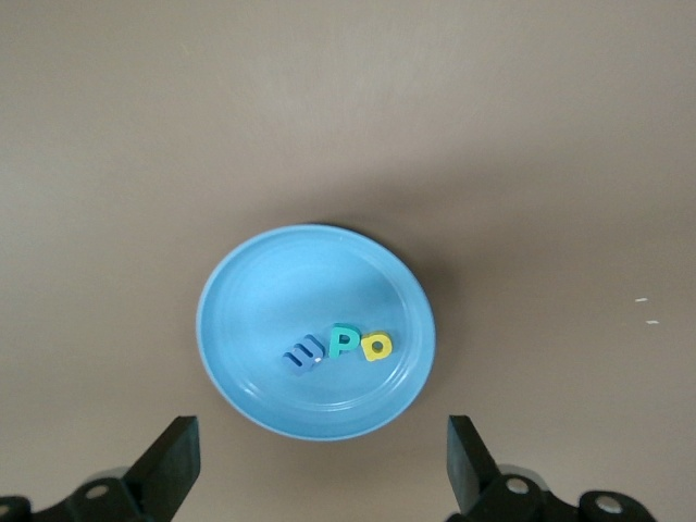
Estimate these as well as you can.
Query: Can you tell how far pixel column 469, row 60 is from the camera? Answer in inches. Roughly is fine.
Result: It's about 12 inches away.
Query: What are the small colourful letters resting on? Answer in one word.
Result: Plate
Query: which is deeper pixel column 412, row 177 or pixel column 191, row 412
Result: The more distant is pixel column 191, row 412.
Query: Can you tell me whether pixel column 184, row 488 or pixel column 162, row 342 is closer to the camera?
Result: Pixel column 184, row 488 is in front.
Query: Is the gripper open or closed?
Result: Open, with its fingers apart
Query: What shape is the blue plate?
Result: The blue plate is round.
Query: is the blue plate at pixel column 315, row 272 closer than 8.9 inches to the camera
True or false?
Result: false
